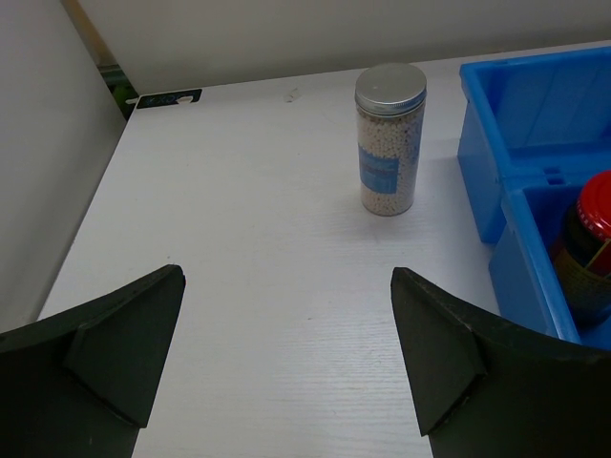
Which one is farther, camera-wise: pixel [421, 400] or pixel [454, 174]?
(A) pixel [421, 400]
(B) pixel [454, 174]
Answer: (B)
Pick the nearer of pixel [16, 271] and pixel [230, 75].
(A) pixel [16, 271]
(B) pixel [230, 75]
Answer: (A)
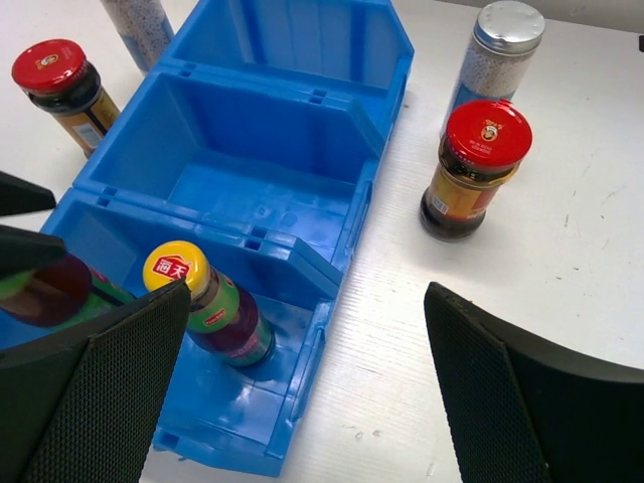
Which one is farther, camera-wise: pixel [324, 283] or pixel [589, 280]?
(A) pixel [589, 280]
(B) pixel [324, 283]
Answer: (A)
Pick the nearer of pixel [598, 259] and pixel [257, 257].
(A) pixel [257, 257]
(B) pixel [598, 259]
Answer: (A)
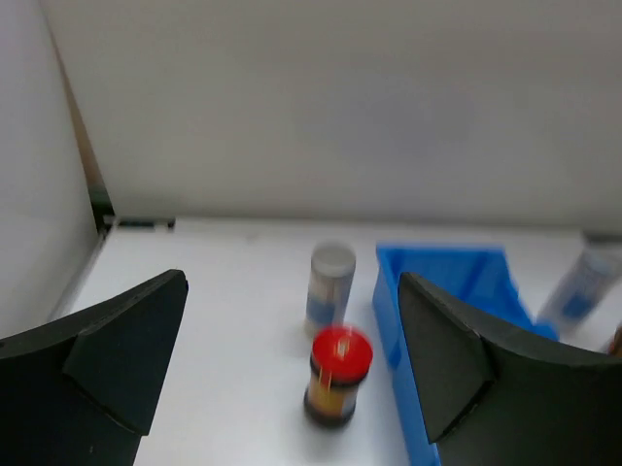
Which one is farther, camera-wise: pixel [76, 32] or pixel [65, 282]?
(A) pixel [65, 282]
(B) pixel [76, 32]
Answer: (A)
Pick the nearer of pixel [520, 275] and pixel [287, 440].
(A) pixel [287, 440]
(B) pixel [520, 275]
Answer: (A)
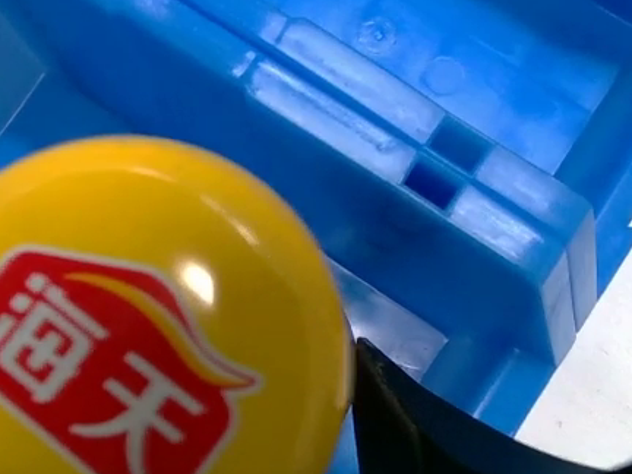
Which one is farther, camera-wise: pixel [619, 446] or pixel [40, 12]?
(A) pixel [40, 12]
(B) pixel [619, 446]
Answer: (B)
Pick the nearer of pixel [122, 28] and pixel [577, 407].
(A) pixel [577, 407]
(B) pixel [122, 28]
Answer: (B)
